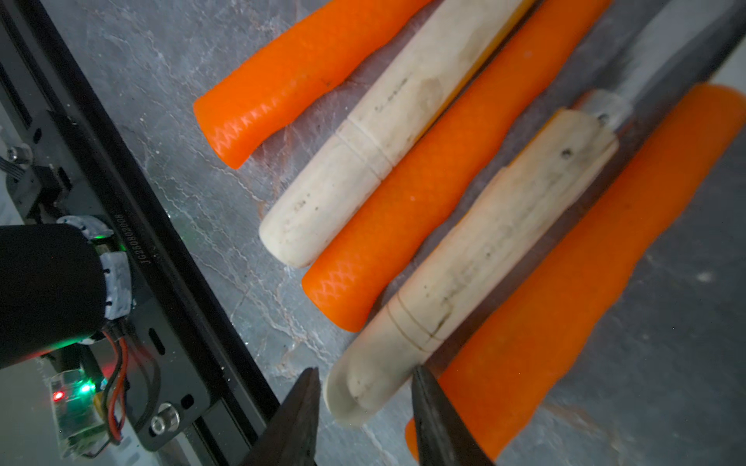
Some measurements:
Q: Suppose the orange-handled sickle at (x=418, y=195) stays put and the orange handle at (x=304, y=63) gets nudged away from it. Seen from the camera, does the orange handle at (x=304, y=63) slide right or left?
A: left
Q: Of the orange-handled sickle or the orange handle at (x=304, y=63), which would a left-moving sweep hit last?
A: the orange handle
